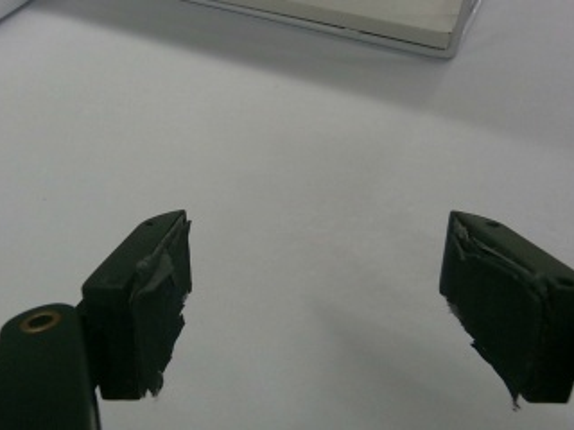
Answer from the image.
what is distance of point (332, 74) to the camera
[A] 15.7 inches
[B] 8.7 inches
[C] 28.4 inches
B
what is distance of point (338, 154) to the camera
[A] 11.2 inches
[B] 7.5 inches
B
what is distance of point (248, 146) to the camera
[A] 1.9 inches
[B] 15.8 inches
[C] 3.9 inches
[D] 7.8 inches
D
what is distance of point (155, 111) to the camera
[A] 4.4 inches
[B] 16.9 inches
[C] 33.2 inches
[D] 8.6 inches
D
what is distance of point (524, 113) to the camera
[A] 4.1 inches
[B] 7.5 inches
B
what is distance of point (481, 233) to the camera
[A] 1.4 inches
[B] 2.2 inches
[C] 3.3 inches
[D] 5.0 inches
C
